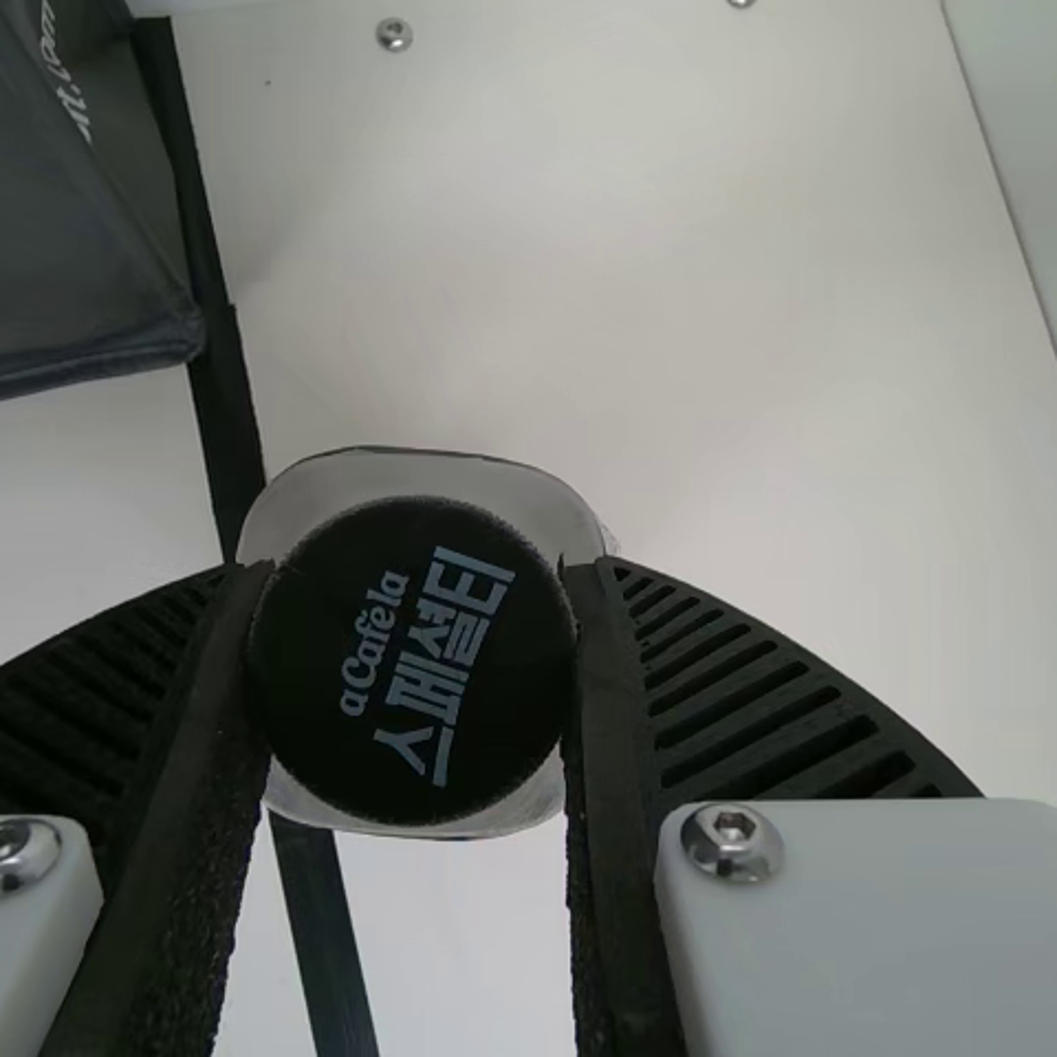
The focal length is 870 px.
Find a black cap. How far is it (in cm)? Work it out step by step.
Pixel: (410, 648)
Endpoints: (411, 498), (411, 824)
Apparent size = 824 - 498 = 326 px
Physical size ≈ 3.6 cm
Distance = focal length × physical size / apparent size = 870 × 3.6 / 326 = 9.6 cm
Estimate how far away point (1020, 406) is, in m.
0.328
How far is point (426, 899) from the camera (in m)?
0.273
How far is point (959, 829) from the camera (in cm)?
6.4
